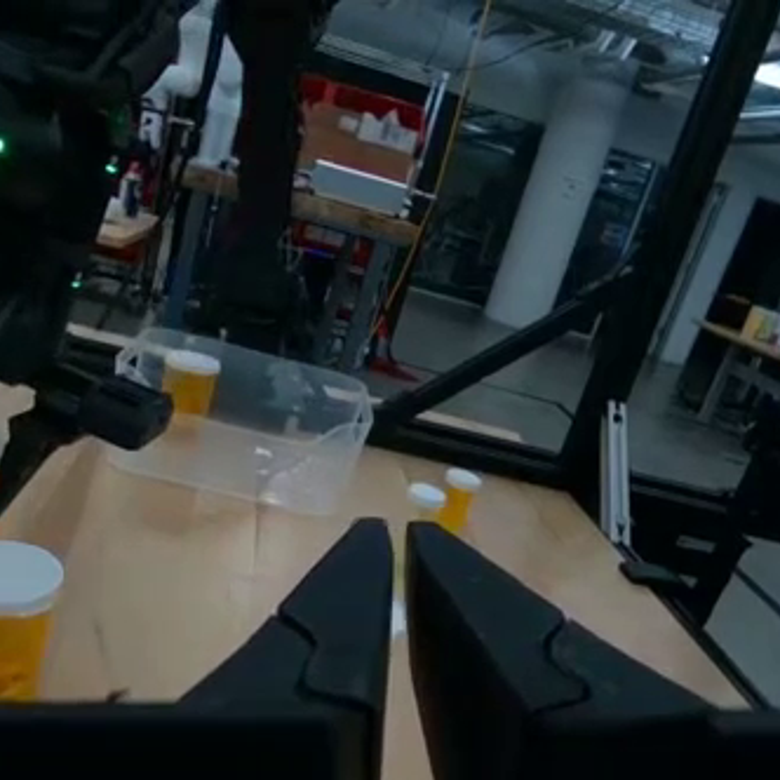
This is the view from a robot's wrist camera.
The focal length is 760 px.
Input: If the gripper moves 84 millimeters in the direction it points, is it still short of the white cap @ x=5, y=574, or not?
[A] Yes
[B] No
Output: A
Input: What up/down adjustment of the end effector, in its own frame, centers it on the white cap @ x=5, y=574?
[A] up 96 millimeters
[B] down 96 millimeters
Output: B
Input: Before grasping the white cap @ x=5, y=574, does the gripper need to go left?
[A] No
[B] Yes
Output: B
